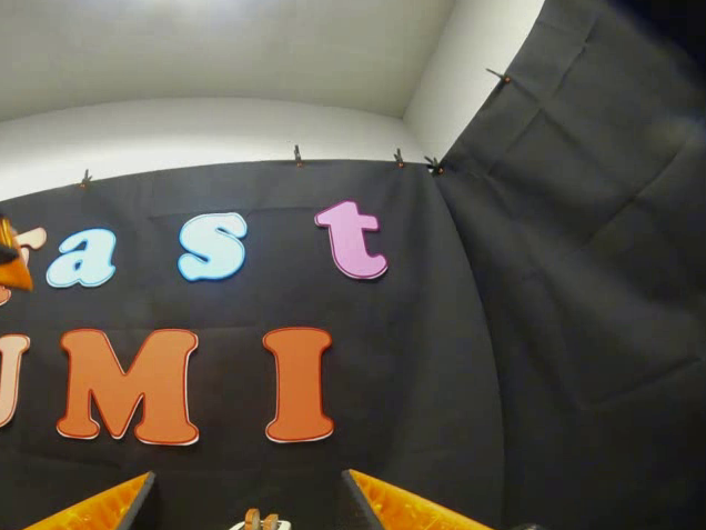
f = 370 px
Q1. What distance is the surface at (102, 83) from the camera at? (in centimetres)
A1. 179.4 centimetres.

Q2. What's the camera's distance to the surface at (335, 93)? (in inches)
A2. 93.6 inches.

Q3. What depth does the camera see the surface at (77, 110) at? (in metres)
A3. 1.862 metres.

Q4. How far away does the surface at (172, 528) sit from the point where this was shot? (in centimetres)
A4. 48.5 centimetres.

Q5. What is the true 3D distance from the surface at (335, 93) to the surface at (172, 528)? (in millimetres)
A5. 2843 millimetres.

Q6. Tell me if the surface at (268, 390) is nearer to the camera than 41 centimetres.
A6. No.

